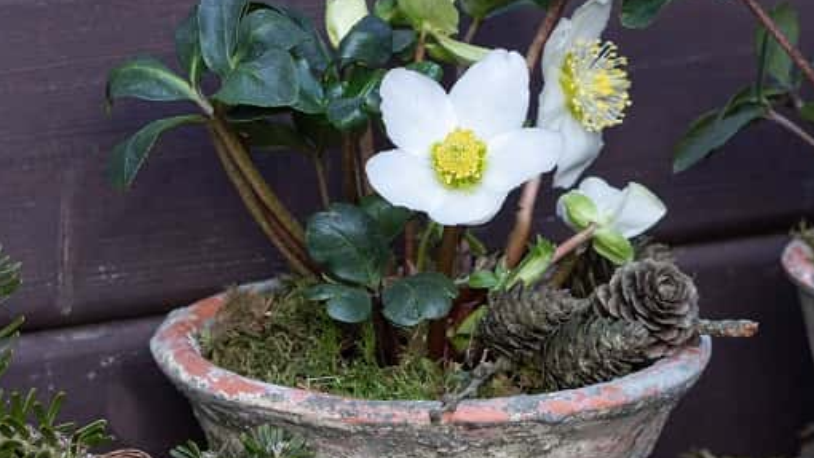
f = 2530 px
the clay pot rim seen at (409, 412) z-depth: 80 cm
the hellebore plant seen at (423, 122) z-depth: 83 cm
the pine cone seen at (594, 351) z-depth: 83 cm
